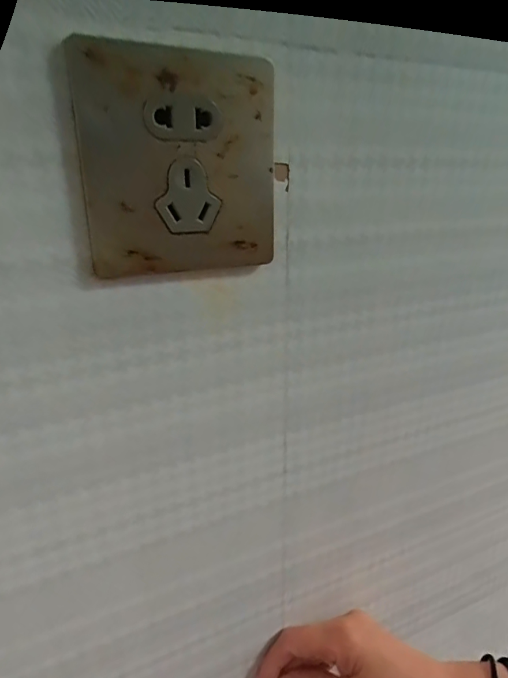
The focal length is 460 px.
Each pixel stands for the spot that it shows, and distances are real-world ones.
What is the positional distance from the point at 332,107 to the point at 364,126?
0.086ft

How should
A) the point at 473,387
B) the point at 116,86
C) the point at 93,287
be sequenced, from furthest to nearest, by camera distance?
1. the point at 473,387
2. the point at 93,287
3. the point at 116,86

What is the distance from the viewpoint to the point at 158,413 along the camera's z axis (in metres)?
0.23

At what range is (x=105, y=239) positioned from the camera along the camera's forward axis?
19.4 cm

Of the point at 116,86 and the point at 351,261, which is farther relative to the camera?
the point at 351,261

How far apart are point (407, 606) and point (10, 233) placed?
15.94 inches

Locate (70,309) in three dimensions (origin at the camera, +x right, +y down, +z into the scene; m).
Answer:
(-0.080, -0.013, 0.200)

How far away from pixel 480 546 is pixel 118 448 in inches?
14.10

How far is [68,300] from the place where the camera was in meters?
0.20

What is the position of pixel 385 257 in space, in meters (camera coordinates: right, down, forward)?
(0.078, -0.048, 0.271)

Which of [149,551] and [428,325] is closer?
[149,551]

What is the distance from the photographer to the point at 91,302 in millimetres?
202

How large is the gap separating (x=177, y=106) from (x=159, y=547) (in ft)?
0.74

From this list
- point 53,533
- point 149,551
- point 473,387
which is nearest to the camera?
point 53,533

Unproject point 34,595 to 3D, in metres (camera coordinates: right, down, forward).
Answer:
(-0.111, 0.130, 0.232)

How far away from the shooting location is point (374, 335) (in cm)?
28.5

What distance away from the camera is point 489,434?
0.37 metres

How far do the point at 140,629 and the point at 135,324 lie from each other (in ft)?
0.62

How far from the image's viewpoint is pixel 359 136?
0.795 ft

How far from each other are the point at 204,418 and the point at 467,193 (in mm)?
216

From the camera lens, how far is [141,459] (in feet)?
0.78

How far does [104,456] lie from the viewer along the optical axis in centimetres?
22.6

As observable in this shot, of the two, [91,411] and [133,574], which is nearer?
[91,411]
